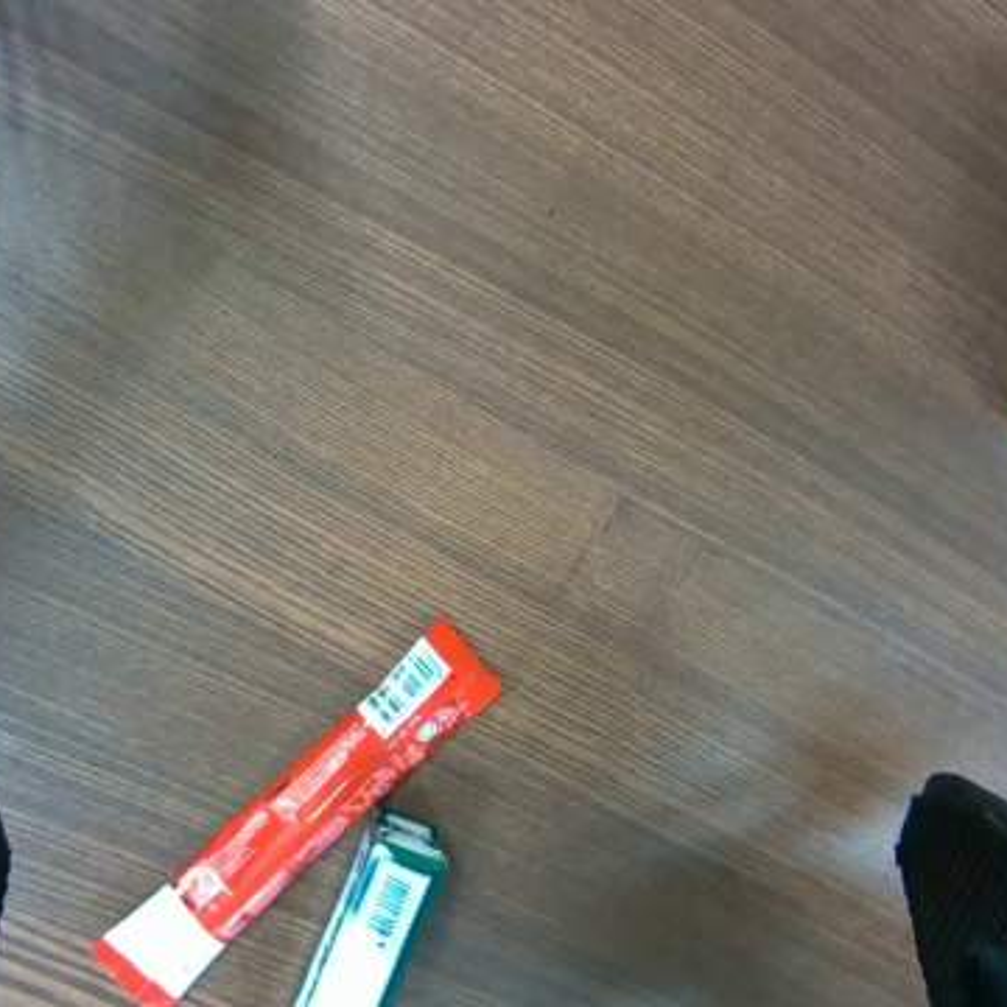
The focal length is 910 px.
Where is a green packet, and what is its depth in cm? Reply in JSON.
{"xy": [395, 871], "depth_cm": 28.1}
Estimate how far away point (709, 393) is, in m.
0.34
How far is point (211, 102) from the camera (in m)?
0.30
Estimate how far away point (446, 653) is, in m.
0.32
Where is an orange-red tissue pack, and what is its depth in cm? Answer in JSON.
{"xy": [160, 949], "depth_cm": 29.7}
